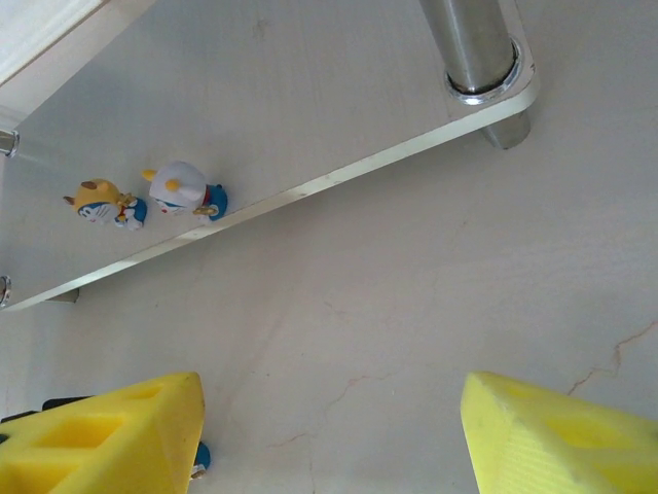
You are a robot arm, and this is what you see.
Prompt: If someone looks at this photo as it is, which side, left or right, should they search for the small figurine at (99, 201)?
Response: left

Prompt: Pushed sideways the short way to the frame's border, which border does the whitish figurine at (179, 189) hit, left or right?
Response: left

